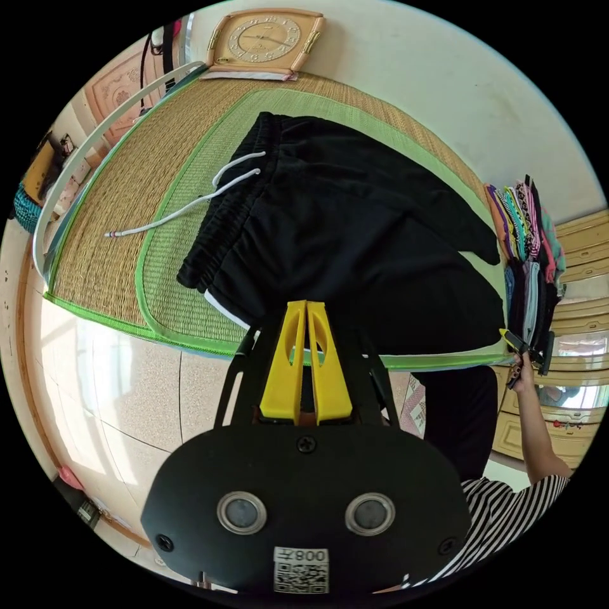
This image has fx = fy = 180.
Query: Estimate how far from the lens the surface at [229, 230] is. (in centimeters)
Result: Approximately 21.7 centimeters.
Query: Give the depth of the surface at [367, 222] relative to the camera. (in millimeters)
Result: About 280 millimeters from the camera.
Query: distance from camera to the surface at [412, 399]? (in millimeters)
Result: Approximately 976 millimeters.
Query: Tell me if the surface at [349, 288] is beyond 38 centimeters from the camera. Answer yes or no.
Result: no
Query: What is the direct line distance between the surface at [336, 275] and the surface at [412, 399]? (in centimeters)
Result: About 116.0 centimeters, straight-line.
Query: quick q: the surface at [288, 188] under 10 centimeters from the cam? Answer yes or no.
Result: no
